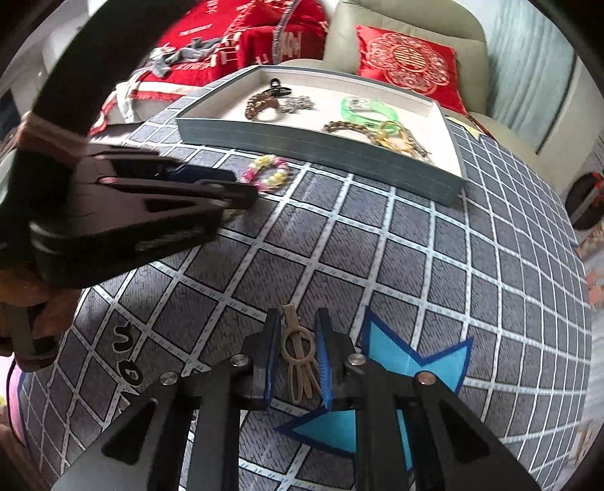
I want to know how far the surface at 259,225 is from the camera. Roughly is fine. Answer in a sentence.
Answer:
Along the camera's viewing axis, the surface at 259,225 is 161 mm out.
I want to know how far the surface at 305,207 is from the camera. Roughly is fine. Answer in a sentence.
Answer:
Along the camera's viewing axis, the surface at 305,207 is 170 mm out.
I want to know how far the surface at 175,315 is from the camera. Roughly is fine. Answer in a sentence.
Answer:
Along the camera's viewing axis, the surface at 175,315 is 129 mm out.
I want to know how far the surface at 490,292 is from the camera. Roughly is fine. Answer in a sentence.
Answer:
Along the camera's viewing axis, the surface at 490,292 is 137 mm out.
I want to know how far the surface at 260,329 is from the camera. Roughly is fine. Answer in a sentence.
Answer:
Along the camera's viewing axis, the surface at 260,329 is 127 mm out.
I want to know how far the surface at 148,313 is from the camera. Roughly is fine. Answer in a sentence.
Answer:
Along the camera's viewing axis, the surface at 148,313 is 129 mm out.
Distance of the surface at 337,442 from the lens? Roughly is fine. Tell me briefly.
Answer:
The depth of the surface at 337,442 is 95 mm.
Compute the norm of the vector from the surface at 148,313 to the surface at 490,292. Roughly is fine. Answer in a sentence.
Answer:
The segment joining the surface at 148,313 and the surface at 490,292 has a length of 254 mm.
